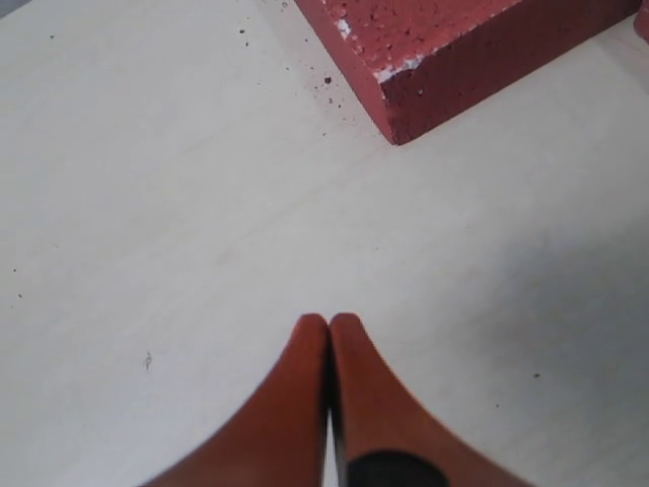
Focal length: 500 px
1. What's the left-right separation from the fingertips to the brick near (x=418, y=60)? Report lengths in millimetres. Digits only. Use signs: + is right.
31
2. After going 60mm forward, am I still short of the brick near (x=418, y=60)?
yes
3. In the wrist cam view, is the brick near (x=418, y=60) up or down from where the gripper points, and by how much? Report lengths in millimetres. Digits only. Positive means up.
63
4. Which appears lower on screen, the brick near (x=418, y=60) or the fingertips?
the fingertips
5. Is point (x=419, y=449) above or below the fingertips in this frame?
below
